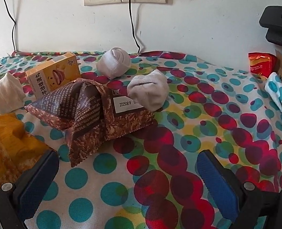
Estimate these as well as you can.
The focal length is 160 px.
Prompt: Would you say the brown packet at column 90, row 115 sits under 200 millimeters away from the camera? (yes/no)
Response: yes

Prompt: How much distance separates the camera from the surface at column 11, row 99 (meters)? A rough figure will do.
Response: 0.19 meters

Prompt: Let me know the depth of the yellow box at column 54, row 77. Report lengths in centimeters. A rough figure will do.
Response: 22 centimeters

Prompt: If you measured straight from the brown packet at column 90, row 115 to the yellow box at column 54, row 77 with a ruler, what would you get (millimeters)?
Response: 142 millimeters

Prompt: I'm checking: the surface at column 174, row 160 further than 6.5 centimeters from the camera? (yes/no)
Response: yes

